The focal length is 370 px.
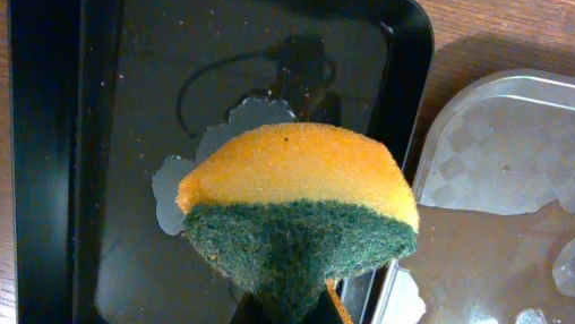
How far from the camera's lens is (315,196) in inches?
2.70

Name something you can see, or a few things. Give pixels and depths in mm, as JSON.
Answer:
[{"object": "black tray", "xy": [131, 122], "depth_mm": 214}]

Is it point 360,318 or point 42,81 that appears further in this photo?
point 360,318

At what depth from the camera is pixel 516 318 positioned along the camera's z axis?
0.799 ft

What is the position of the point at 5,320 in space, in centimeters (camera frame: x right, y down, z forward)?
(-19.6, 10.9, 25.5)

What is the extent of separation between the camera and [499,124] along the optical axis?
20.8cm

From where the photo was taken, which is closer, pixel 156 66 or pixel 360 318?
pixel 156 66

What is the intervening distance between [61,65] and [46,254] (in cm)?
10.9

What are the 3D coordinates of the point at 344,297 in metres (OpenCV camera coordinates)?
(0.037, 0.089, 0.241)

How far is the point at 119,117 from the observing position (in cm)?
21.3

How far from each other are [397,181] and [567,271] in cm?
23.0

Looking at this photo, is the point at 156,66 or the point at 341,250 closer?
the point at 341,250

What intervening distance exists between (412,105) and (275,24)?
0.276 ft

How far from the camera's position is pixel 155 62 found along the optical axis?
0.670ft

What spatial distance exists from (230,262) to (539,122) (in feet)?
0.69

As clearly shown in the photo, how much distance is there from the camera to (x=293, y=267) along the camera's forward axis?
0.07 meters

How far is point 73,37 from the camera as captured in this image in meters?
0.20

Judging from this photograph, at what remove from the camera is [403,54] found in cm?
19.0
